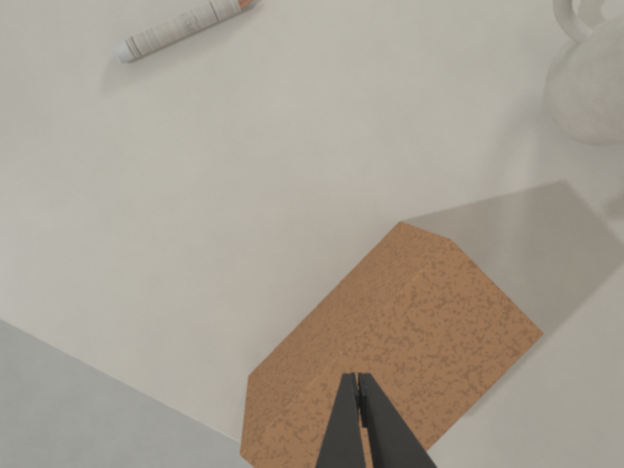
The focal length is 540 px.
- What distance is the box near (394, 335) from the camera at (mm)?
= 245
- How far back from the lens is the spot at pixel (172, 137) (mm)?
= 325
- Would you say the spot at pixel (156, 9) sits under 200 mm away from the camera? Write 1 for yes and 0 for no.
= 0
